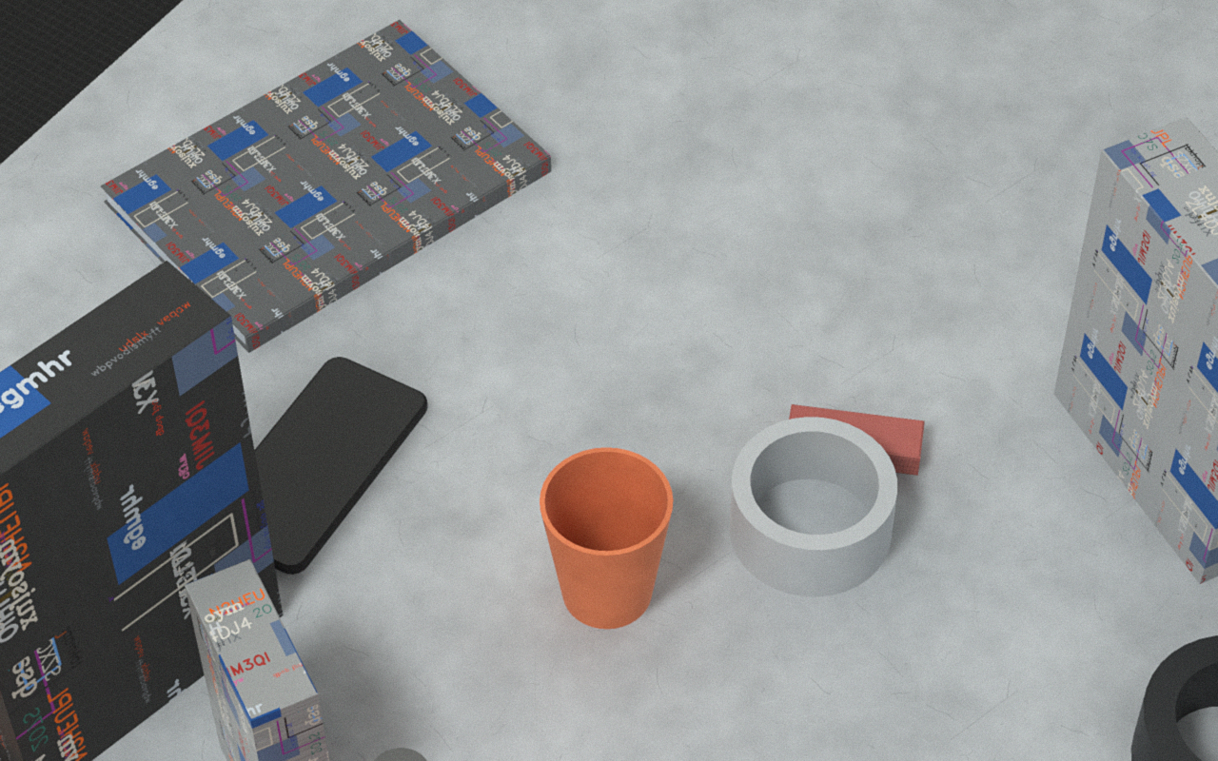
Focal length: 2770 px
closer one (the book @ (326, 182), the box @ (253, 672)) ... the box
dist point (188, 545) to the book @ (326, 182) ... 0.39 meters
the cup @ (606, 518) depth estimate ... 1.63 meters
point (201, 279) or point (179, 286) nearer camera ... point (179, 286)
